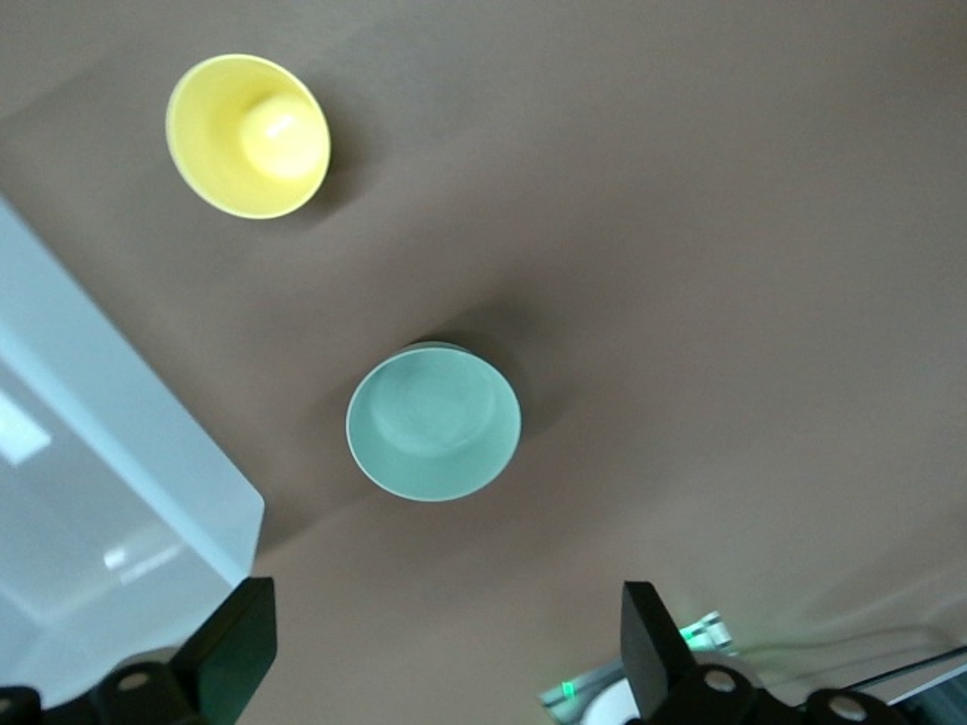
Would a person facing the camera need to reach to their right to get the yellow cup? yes
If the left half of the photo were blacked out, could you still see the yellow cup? no
